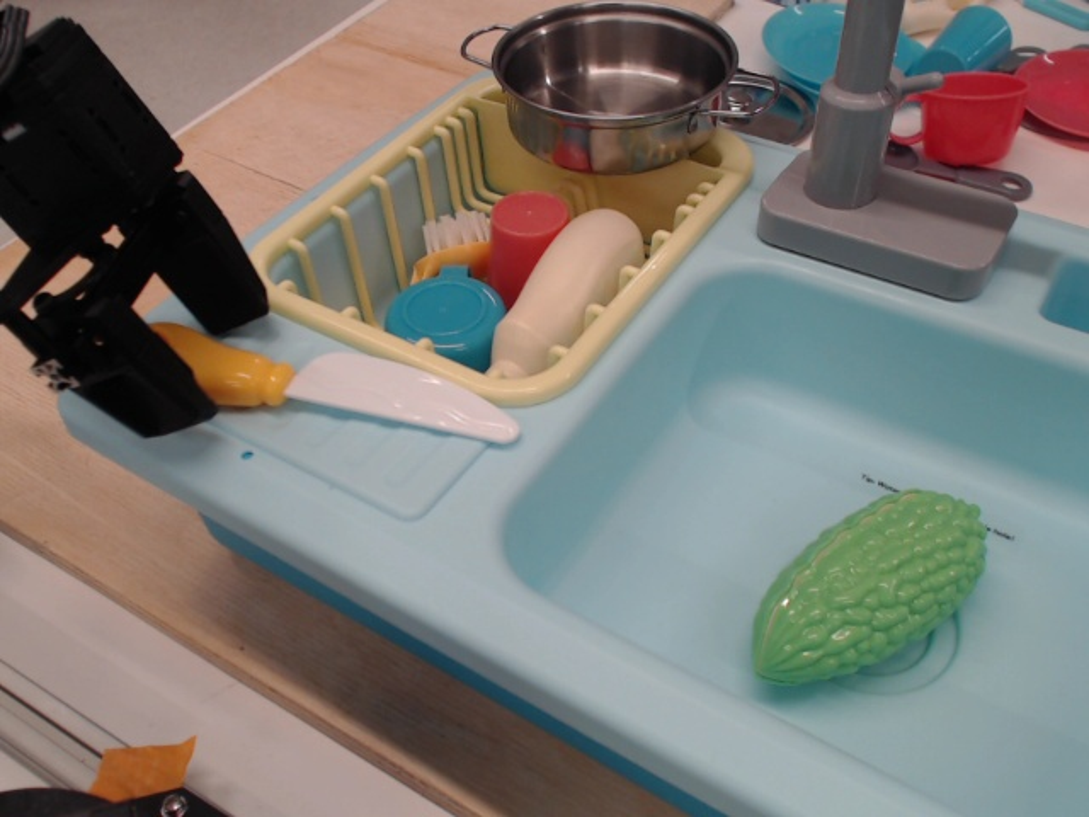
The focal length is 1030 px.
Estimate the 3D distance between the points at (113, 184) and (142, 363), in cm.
5.0
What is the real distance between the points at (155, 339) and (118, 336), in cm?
1.4
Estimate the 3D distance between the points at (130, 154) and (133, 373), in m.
0.064
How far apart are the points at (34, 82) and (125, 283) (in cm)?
6.4
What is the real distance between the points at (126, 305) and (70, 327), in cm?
1.6
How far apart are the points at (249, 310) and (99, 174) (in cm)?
8.6
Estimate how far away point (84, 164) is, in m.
0.280
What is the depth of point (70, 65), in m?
0.272
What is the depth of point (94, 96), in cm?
27.7
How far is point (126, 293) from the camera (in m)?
0.309
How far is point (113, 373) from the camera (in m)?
0.308
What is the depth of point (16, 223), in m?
0.295
